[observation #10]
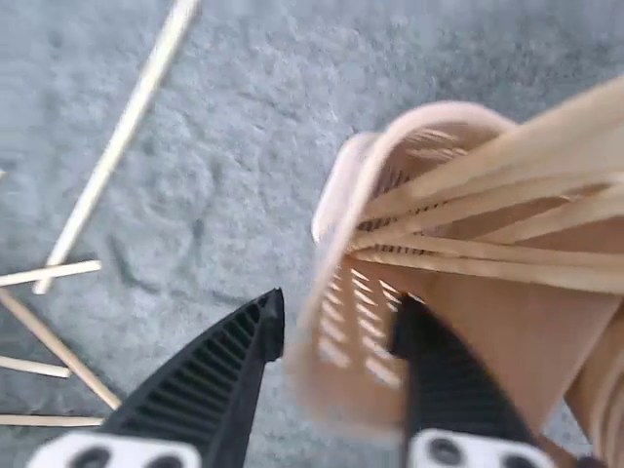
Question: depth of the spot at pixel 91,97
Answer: 0.240 m

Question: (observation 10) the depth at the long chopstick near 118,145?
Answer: 0.245 m

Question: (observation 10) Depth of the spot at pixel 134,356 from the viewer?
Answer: 0.270 m

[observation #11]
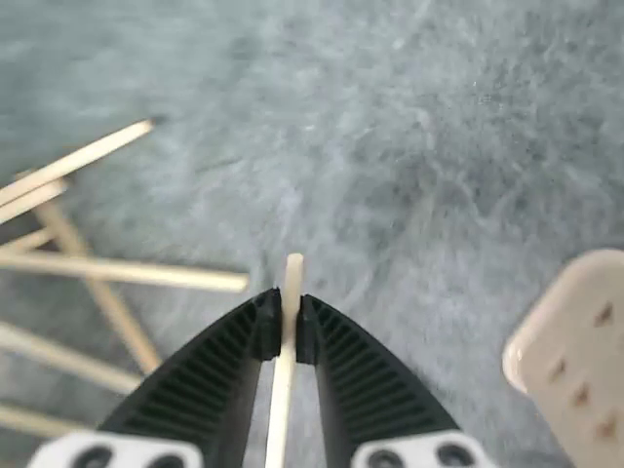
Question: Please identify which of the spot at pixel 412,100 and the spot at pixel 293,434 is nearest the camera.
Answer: the spot at pixel 412,100

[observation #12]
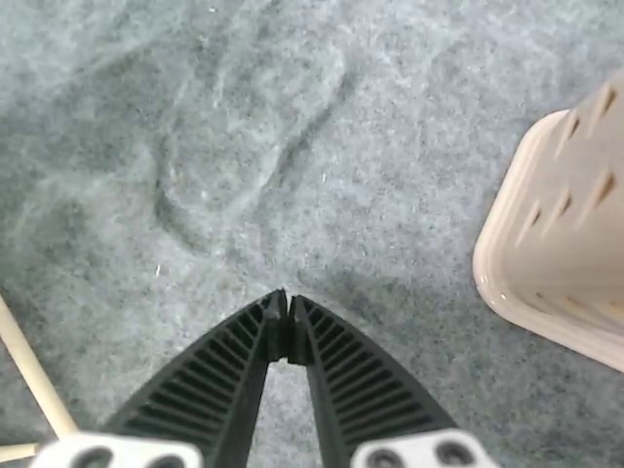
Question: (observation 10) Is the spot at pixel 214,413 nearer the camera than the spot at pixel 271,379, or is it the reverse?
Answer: the spot at pixel 214,413

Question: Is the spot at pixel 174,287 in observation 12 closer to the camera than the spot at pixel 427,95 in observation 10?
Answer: yes

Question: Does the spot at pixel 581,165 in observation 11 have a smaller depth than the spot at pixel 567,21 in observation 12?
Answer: no

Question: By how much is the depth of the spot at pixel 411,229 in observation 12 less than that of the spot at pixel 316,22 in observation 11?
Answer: 0.022 m

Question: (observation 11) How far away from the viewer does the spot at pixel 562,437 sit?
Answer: 0.153 m

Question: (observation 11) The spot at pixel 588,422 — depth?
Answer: 0.143 m

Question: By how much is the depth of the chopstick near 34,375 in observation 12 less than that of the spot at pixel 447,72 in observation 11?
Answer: 0.026 m

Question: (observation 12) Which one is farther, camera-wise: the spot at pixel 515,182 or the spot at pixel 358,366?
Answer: the spot at pixel 515,182

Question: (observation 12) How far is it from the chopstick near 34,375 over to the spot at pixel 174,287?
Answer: 0.053 m

